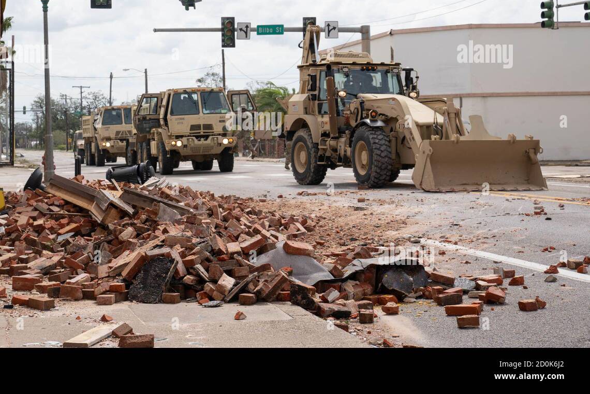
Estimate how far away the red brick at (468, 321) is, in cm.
517.6
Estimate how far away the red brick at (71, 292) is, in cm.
606.2
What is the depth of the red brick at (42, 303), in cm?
566.4
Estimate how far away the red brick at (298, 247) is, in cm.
675.8
